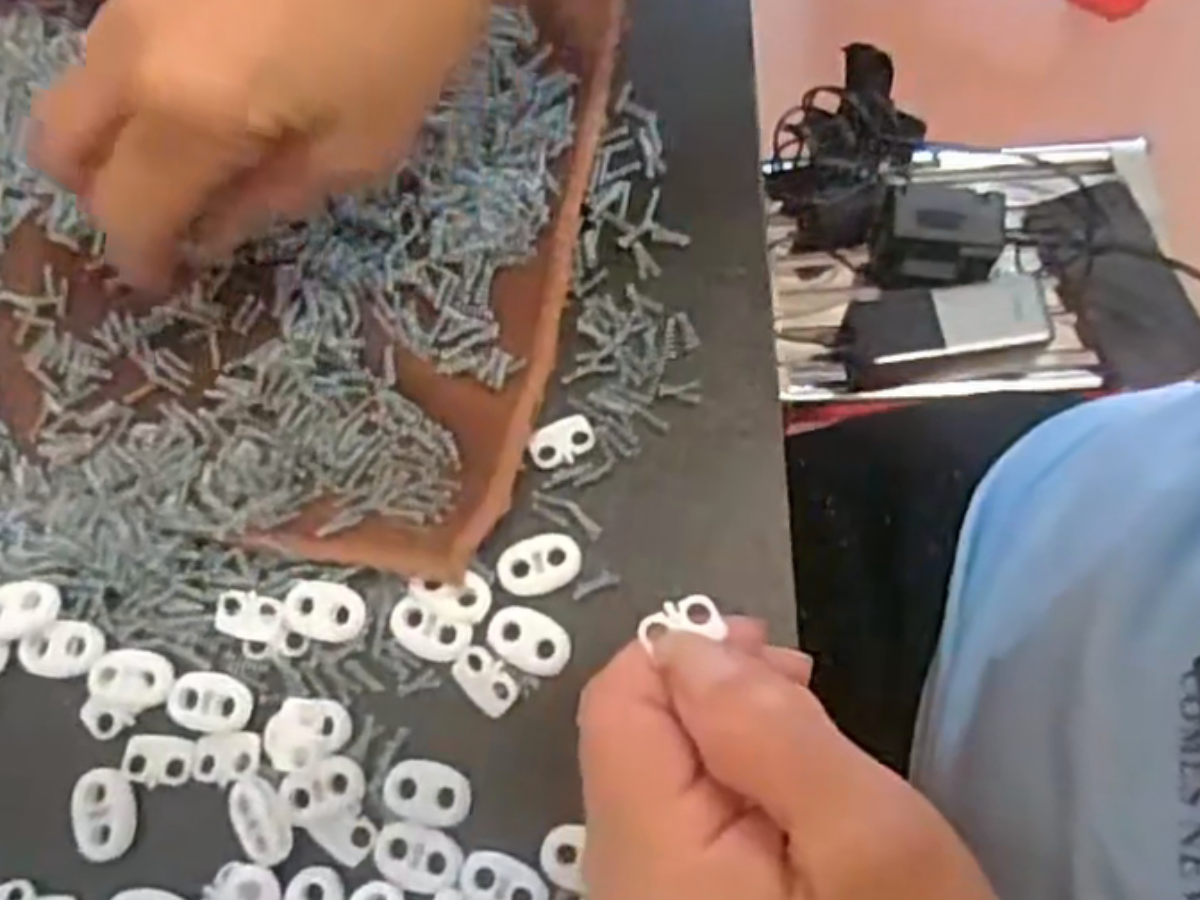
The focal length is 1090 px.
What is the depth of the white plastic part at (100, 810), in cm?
27.9
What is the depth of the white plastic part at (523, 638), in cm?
28.7
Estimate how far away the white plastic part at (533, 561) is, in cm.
29.4
